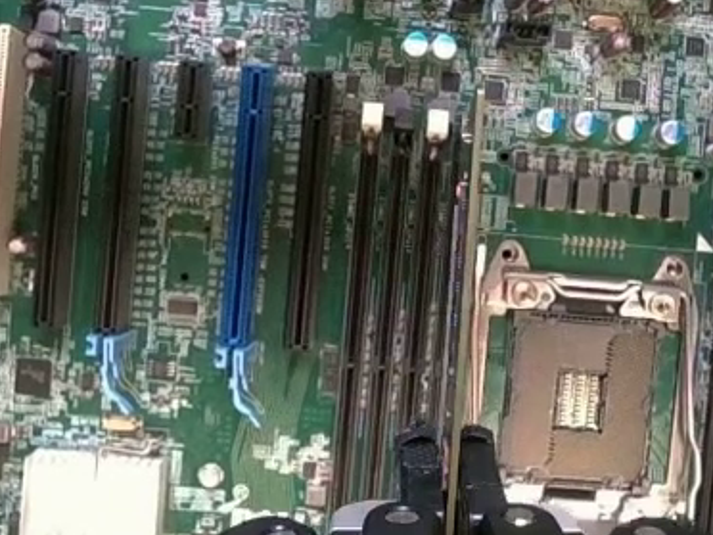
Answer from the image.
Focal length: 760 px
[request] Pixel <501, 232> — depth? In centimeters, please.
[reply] approximately 25.2 cm
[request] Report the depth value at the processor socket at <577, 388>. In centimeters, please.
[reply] approximately 25.3 cm
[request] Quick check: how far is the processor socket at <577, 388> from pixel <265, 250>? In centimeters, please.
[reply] approximately 11.5 cm
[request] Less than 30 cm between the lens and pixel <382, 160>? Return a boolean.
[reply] true
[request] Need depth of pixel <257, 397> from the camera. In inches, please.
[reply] approximately 10.1 in
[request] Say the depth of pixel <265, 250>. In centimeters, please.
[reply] approximately 25.3 cm
